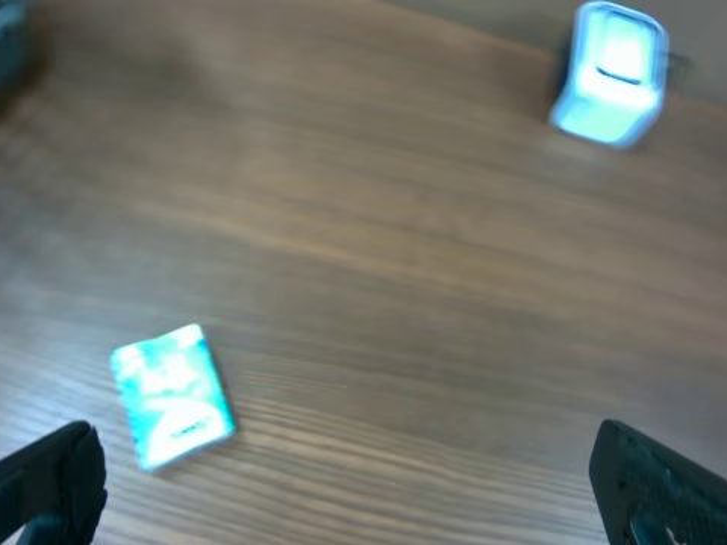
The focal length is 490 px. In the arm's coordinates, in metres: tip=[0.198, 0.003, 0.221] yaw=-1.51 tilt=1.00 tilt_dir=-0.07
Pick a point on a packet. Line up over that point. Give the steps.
Packet: pixel (173, 397)
Going straight down, the gripper lands at: (265, 522)
Offset right in the picture ≈ -0.062 m
Offset up in the picture ≈ 0.066 m
Picture right, in the arm's axes = (cos(yaw), sin(yaw)) = (cos(-1.51), sin(-1.51)) = (0.061, -0.998)
Picture up, in the arm's axes = (-sin(yaw), cos(yaw)) = (0.998, 0.061)
Move = offset right · picture right + offset up · picture up = -0.062 · (0.061, -0.998) + 0.066 · (0.998, 0.061) = (0.062, 0.066) m
New position = tip + move = (0.198, 0.003) + (0.062, 0.066) = (0.260, 0.069) m
Distance to move = √(0.062² + 0.066²) = 0.091 m
Already lined up (within 0.02 m)? 0.091 ≥ 0.02, so no
